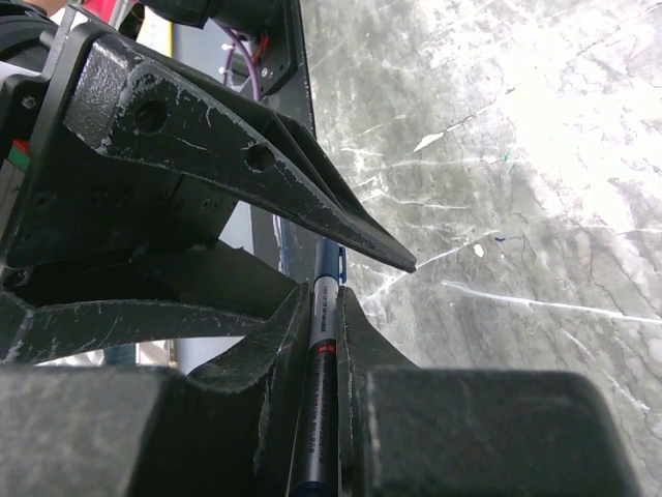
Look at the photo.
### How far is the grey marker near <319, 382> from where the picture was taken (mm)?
111 millimeters

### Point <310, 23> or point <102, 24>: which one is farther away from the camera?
point <310, 23>

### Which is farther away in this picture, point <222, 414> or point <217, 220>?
point <217, 220>

